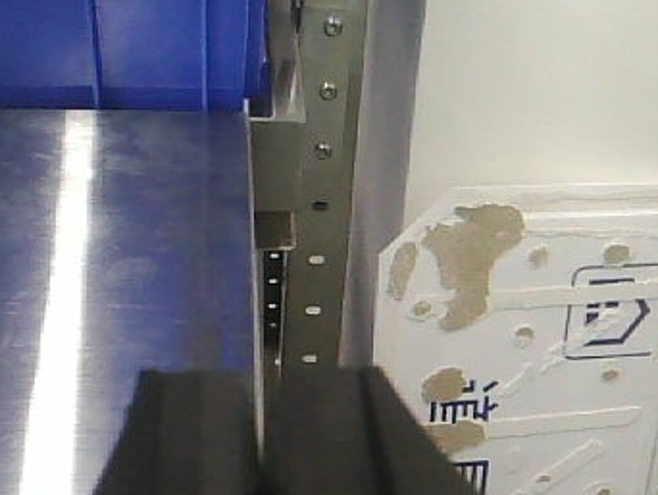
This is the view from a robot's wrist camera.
<question>closest to cam between the point at (0, 83) and the point at (122, 409)?
A. the point at (122, 409) B. the point at (0, 83)</question>
<answer>A</answer>
<question>Give me the depth of the point at (97, 411).
A. 161.9 centimeters B. 33.8 centimeters C. 354.1 centimeters D. 74.0 centimeters</question>
<answer>B</answer>
<question>Give me the range from the camera to the point at (79, 478).
A. 31.2 centimeters B. 136.9 centimeters C. 65.3 centimeters</question>
<answer>A</answer>
<question>how much farther is the point at (580, 106) compared to the point at (143, 345)
A. 47.7 centimeters B. 30.3 centimeters</question>
<answer>A</answer>
